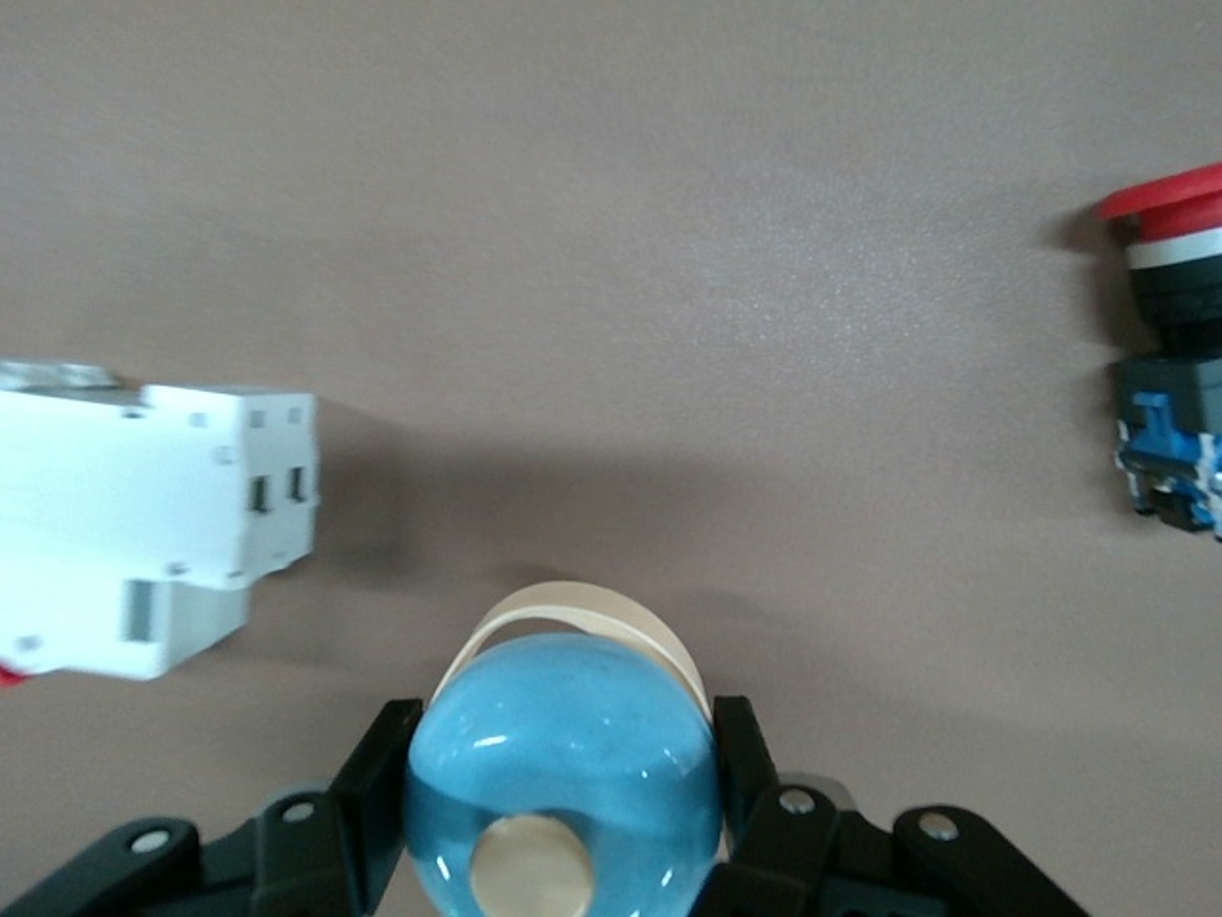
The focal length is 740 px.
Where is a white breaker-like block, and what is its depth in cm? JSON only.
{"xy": [149, 501], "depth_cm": 15.8}
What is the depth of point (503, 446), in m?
0.186
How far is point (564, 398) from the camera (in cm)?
18.4
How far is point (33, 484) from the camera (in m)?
0.156
